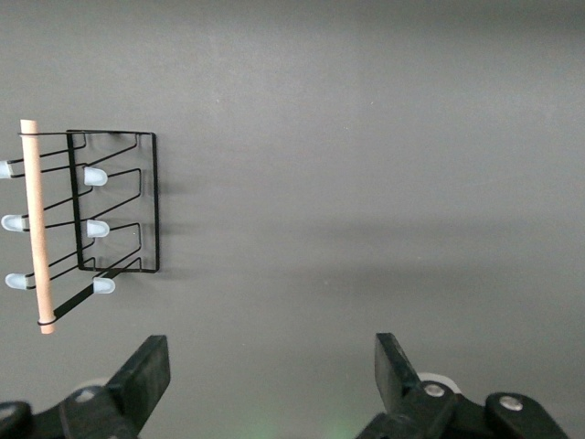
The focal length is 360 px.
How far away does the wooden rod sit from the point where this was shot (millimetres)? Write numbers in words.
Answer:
Three hundred ninety-eight millimetres
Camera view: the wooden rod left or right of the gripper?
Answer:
Left
